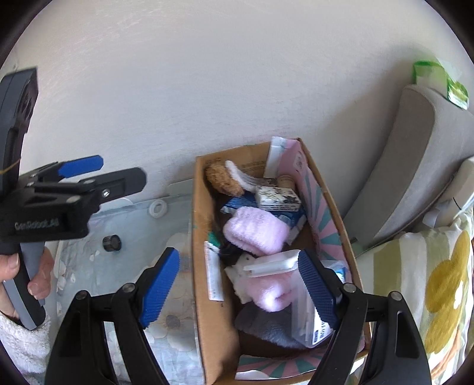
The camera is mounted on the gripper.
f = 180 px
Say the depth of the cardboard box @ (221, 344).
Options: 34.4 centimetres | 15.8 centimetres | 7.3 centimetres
15.8 centimetres
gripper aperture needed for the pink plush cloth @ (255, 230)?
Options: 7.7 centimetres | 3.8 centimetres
7.7 centimetres
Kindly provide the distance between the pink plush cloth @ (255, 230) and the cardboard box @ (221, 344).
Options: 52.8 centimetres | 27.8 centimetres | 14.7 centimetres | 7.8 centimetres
14.7 centimetres
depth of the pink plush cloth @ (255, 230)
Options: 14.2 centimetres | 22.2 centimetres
22.2 centimetres
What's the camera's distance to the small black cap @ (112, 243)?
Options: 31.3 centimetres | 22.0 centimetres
31.3 centimetres
